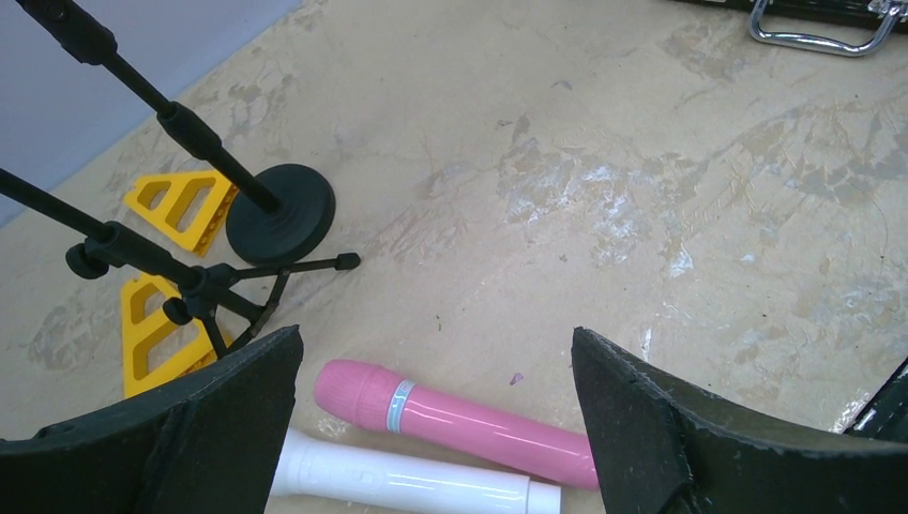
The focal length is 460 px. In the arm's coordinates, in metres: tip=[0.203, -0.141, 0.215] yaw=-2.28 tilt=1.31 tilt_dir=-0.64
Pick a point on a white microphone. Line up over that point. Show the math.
White microphone: pixel (329, 470)
Where the gripper would land: (509, 415)
Gap right in the picture ≈ -0.120 m
Gap up in the picture ≈ -0.033 m
Picture right, in the arm's axes = (cos(yaw), sin(yaw)) = (cos(-2.28), sin(-2.28)) = (-0.651, -0.759)
Picture up, in the arm's axes = (-sin(yaw), cos(yaw)) = (0.759, -0.651)
Move = gap right × picture right + gap up × picture up = -0.120 × (-0.651, -0.759) + (-0.033) × (0.759, -0.651) = (0.053, 0.113) m
Goal = tip + move = (0.203, -0.141) + (0.053, 0.113) = (0.256, -0.028) m
Distance to move = √(0.053² + 0.113²) = 0.125 m
Lined up already (within 0.02 m)? 0.125 ≥ 0.02, so no
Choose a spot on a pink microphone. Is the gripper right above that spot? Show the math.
Pink microphone: pixel (364, 393)
Where the gripper would land: (509, 415)
Gap right in the picture ≈ -0.097 m
Gap up in the picture ≈ 0.015 m
Picture right, in the arm's axes = (cos(yaw), sin(yaw)) = (cos(-2.28), sin(-2.28)) = (-0.651, -0.759)
Picture up, in the arm's axes = (-sin(yaw), cos(yaw)) = (0.759, -0.651)
Move = gap right × picture right + gap up × picture up = -0.097 × (-0.651, -0.759) + 0.015 × (0.759, -0.651) = (0.075, 0.064) m
Goal = tip + move = (0.203, -0.141) + (0.075, 0.064) = (0.278, -0.077) m
Distance to move = √(0.075² + 0.064²) = 0.099 m
Lined up (within 0.02 m)? 0.099 ≥ 0.02, so no
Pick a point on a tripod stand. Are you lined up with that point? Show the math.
Tripod stand: pixel (115, 246)
Where the gripper would land: (509, 415)
Gap right in the picture ≈ -0.202 m
Gap up in the picture ≈ 0.077 m
Picture right, in the arm's axes = (cos(yaw), sin(yaw)) = (cos(-2.28), sin(-2.28)) = (-0.651, -0.759)
Picture up, in the arm's axes = (-sin(yaw), cos(yaw)) = (0.759, -0.651)
Move = gap right × picture right + gap up × picture up = -0.202 × (-0.651, -0.759) + 0.077 × (0.759, -0.651) = (0.190, 0.103) m
Goal = tip + move = (0.203, -0.141) + (0.190, 0.103) = (0.393, -0.038) m
Distance to move = √(0.190² + 0.103²) = 0.216 m
Lined up (within 0.02 m)? 0.216 ≥ 0.02, so no
